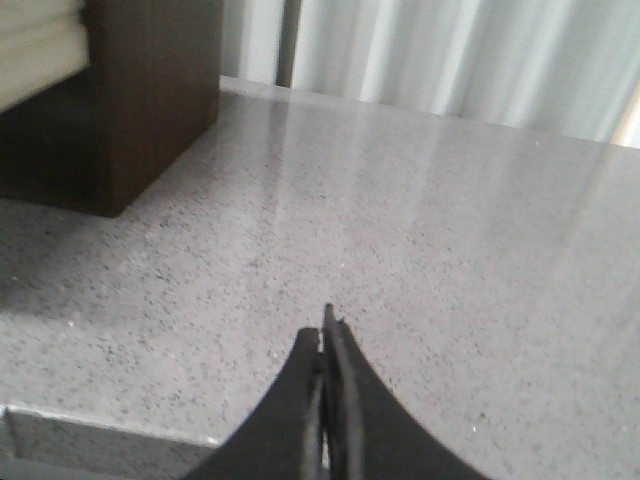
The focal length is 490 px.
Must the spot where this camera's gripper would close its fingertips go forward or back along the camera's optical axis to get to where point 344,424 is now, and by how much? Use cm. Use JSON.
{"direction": "back", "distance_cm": 4.1}

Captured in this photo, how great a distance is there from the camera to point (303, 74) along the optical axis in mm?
769

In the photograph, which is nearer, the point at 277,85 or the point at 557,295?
the point at 557,295

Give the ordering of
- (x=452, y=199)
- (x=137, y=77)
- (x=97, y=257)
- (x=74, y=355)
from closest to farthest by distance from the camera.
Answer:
(x=74, y=355), (x=97, y=257), (x=137, y=77), (x=452, y=199)

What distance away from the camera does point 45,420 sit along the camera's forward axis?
230 millimetres

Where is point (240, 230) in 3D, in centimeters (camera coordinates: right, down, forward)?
(-6.1, 0.2, 39.1)

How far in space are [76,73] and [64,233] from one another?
0.362ft

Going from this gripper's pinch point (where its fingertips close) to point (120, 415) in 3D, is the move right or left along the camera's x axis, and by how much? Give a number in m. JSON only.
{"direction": "left", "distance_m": 0.095}

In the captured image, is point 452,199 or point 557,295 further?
point 452,199

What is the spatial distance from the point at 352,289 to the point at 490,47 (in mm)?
537

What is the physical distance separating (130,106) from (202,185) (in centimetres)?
10.3

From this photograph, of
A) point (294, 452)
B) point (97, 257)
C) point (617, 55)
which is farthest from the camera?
point (617, 55)

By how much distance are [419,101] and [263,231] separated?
47.6 cm

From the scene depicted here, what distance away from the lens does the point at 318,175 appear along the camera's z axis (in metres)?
0.505

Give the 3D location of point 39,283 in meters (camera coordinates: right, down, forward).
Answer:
(-0.170, 0.034, 0.304)

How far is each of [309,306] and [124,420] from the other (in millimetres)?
130

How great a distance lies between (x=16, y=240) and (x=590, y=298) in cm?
41.9

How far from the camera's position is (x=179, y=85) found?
0.451 m

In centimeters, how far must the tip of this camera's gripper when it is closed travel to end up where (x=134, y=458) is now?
16.7

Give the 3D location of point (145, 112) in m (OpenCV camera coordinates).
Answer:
(-0.135, -0.091, 0.390)

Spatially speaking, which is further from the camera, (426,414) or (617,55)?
(617,55)

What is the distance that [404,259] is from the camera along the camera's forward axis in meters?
0.389

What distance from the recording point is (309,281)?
34.6 cm

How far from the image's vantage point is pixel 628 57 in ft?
2.320

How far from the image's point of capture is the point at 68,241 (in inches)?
13.53

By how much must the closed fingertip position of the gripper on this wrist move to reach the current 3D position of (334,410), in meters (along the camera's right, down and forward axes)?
(0.000, 0.001, -0.028)

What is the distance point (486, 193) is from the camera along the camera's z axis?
20.87 inches
